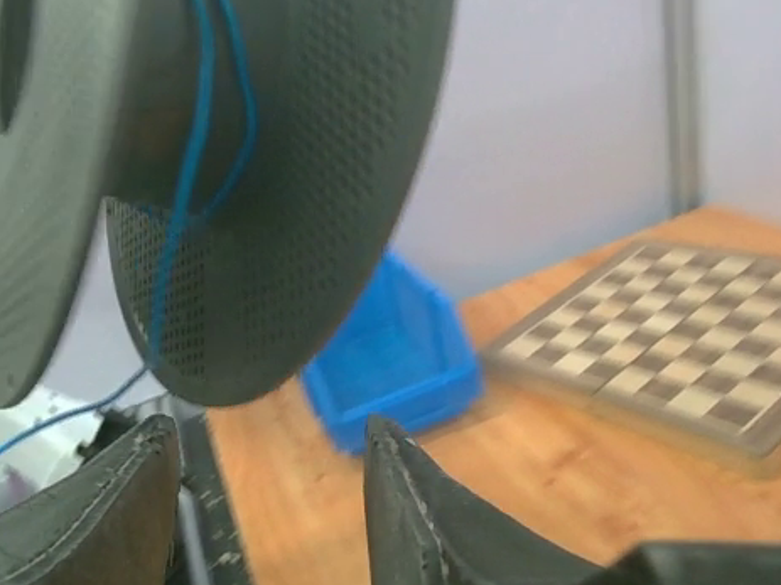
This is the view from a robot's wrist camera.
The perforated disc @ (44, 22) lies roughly 9.8 cm from the fingertips.
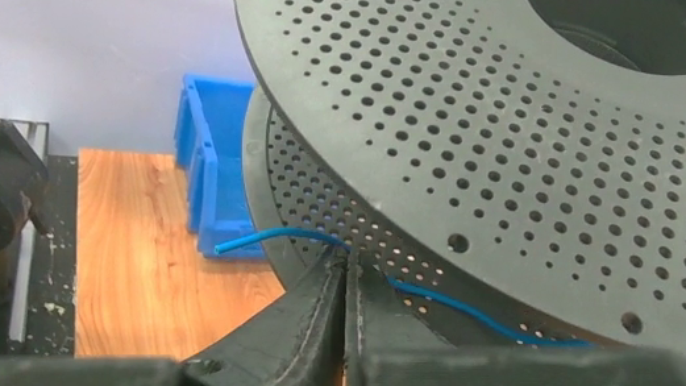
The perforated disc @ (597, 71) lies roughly 7.6 cm from the fingertips.
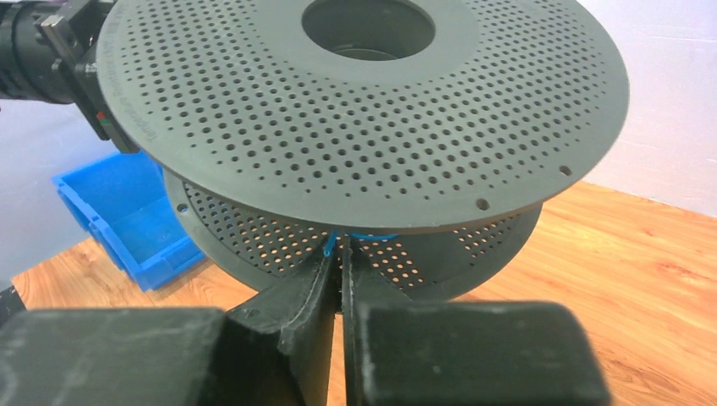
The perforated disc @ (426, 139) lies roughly 6.2 cm from the fingertips.
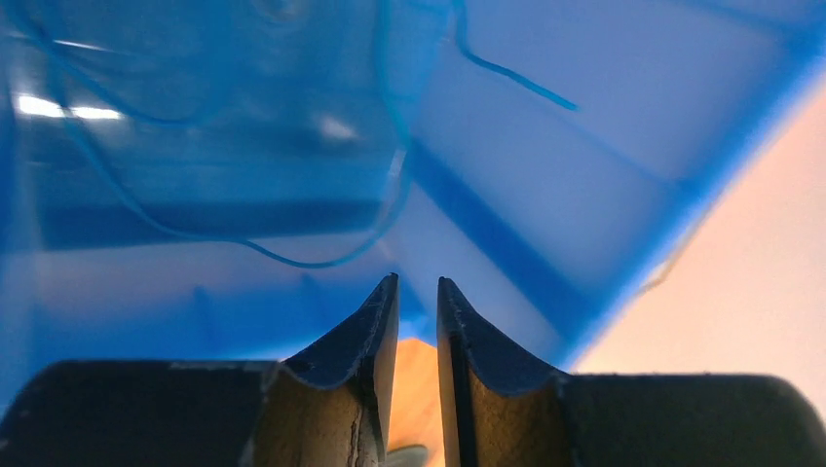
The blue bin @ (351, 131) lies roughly 6.8 cm from the fingertips.
